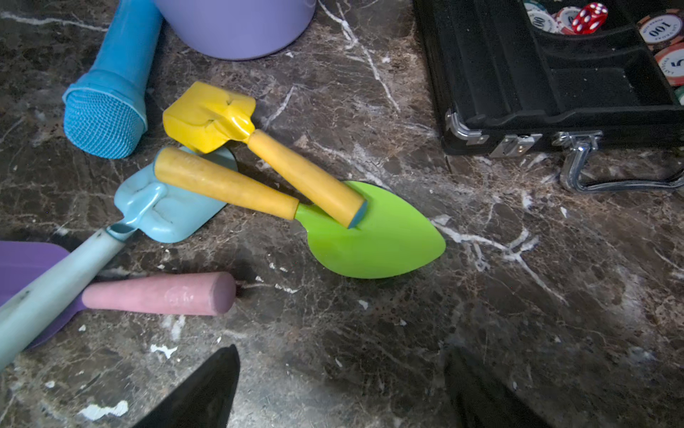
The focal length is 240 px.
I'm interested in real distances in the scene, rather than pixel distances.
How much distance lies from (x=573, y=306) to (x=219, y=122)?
0.301 m

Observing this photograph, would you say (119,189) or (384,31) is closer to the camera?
(119,189)

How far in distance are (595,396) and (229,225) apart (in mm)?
285

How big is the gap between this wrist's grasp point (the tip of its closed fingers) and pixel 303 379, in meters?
0.088

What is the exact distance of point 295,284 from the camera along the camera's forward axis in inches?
7.17

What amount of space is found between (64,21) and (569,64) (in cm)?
53.2

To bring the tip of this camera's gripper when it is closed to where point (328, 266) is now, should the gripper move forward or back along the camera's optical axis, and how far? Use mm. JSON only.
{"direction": "forward", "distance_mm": 82}

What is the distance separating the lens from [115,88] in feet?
0.614

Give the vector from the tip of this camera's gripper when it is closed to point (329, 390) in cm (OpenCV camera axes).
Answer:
(-0.7, 5.6, 6.6)

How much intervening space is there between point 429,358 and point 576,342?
10.8 centimetres

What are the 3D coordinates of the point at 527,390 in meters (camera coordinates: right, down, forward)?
(0.128, 0.107, 0.162)

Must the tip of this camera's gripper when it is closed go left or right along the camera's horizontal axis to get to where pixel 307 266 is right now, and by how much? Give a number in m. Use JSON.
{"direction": "left", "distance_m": 0.025}

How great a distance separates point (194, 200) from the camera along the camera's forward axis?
0.601ft

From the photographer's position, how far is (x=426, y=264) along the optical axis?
0.616ft

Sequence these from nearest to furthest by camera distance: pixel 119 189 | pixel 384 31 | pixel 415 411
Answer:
pixel 415 411, pixel 119 189, pixel 384 31

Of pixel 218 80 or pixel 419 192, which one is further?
pixel 218 80

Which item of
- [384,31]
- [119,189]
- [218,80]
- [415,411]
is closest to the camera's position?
[415,411]

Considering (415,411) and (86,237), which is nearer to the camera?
(415,411)

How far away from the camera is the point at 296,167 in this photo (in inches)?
7.06

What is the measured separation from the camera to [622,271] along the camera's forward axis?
186mm

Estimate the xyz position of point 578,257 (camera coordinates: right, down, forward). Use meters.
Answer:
(0.191, 0.027, 0.190)

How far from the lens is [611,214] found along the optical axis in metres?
0.201

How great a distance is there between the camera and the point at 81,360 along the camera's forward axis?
0.165m

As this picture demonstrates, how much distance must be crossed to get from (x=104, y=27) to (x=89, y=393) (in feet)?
1.100

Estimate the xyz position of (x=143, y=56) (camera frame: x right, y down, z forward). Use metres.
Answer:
(-0.179, -0.140, 0.219)

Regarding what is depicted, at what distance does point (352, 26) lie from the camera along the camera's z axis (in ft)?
0.872

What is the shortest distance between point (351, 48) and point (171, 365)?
30.8 centimetres
